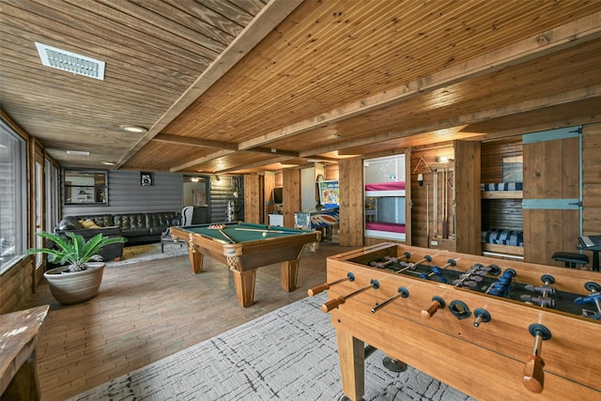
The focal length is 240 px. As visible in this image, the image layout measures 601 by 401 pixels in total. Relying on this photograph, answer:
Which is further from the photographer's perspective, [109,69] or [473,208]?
[473,208]

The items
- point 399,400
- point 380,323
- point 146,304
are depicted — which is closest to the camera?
point 380,323

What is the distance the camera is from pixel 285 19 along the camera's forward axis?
1.57 meters

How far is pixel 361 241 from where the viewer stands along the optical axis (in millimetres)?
6410

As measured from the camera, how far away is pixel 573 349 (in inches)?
31.1

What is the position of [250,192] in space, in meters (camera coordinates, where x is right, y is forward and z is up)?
(-2.18, 10.21, 0.37)

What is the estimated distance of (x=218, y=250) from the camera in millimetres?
2867

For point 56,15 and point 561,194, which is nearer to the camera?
point 56,15

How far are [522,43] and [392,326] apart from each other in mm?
2322

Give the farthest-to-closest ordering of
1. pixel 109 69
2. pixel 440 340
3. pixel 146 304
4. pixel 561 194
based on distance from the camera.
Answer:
pixel 561 194, pixel 146 304, pixel 109 69, pixel 440 340

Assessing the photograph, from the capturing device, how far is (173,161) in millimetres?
7348

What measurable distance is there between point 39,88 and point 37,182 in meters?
3.21

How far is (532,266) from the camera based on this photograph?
1427mm

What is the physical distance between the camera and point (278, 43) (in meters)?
1.78

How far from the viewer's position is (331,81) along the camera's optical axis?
2.40 m

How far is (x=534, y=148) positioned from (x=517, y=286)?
393 cm

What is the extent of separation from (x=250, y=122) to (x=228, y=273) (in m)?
2.62

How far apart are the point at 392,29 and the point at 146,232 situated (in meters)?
8.11

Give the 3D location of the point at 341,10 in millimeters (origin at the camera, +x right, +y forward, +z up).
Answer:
(258, 1485, 1197)

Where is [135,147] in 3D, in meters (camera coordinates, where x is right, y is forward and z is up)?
(-3.35, 4.79, 1.07)

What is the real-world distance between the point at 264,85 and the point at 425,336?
2.48m

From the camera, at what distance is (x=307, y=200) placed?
871 cm

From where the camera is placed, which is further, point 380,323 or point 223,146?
point 223,146
